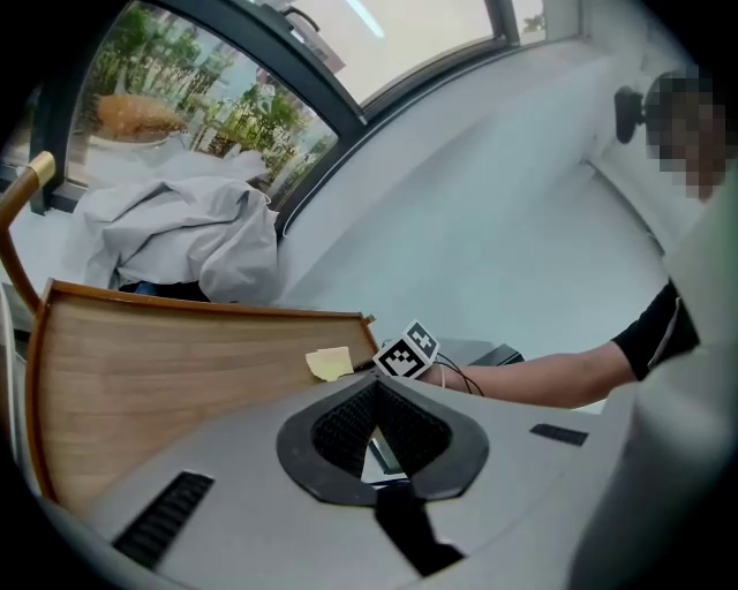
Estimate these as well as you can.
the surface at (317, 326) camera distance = 0.385 m.
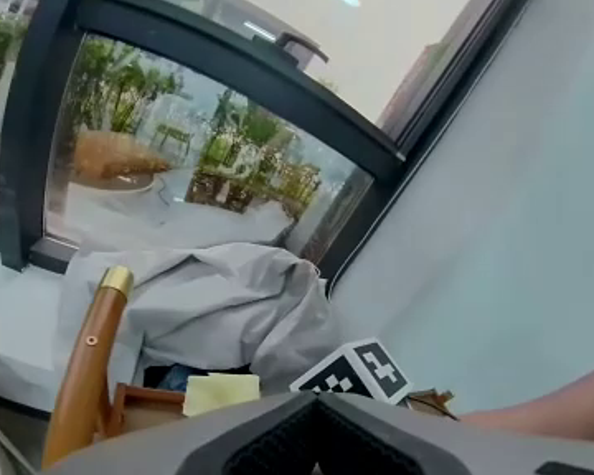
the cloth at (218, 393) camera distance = 0.255 m.
